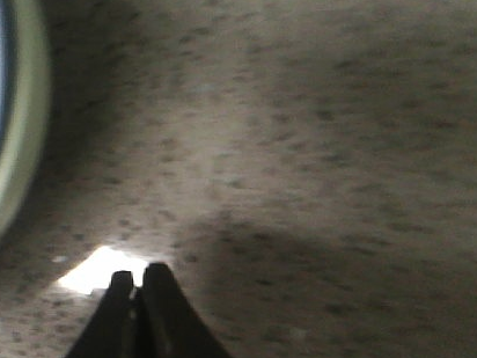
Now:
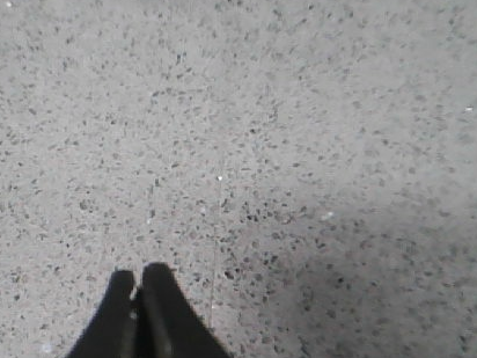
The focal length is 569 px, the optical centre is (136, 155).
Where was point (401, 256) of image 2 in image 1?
out of view
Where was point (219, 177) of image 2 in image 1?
out of view
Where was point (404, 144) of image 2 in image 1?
out of view
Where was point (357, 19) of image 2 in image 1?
out of view
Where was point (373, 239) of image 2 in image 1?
out of view
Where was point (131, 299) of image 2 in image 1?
on the gripper
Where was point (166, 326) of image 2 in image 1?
on the gripper
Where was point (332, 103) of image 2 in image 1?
out of view
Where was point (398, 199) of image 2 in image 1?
out of view
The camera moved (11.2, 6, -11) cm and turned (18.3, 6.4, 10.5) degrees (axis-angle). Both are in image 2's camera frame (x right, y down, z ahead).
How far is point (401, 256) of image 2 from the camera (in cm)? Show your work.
In image 1: out of view, so can't triangulate
Depth by eye ≈ 21.3 cm
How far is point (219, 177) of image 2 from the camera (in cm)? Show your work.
In image 1: out of view, so can't triangulate
Depth by eye ≈ 23.4 cm
